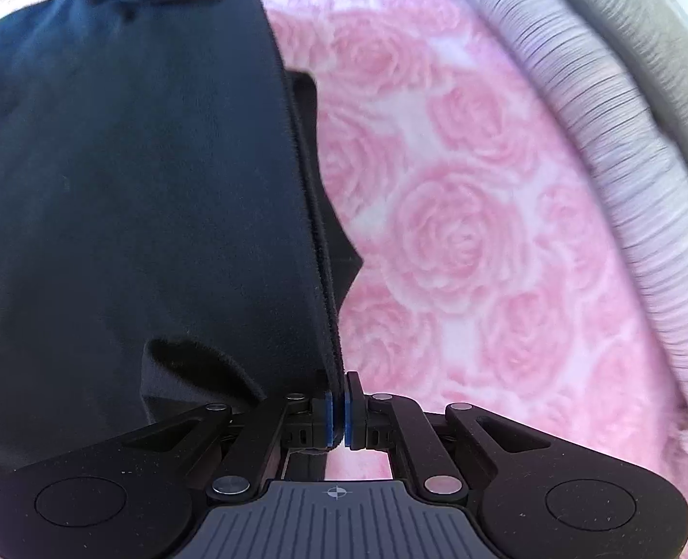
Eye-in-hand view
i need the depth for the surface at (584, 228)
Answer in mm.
Somewhere near 297 mm.
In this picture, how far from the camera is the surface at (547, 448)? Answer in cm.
Roughly 6.0 cm from the viewpoint.
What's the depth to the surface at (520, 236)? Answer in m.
The depth is 0.269 m.
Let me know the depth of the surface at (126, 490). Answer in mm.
46 mm.
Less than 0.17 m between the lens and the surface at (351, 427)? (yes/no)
yes
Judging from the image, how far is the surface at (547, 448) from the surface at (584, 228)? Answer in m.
Roughly 0.318 m in a straight line.
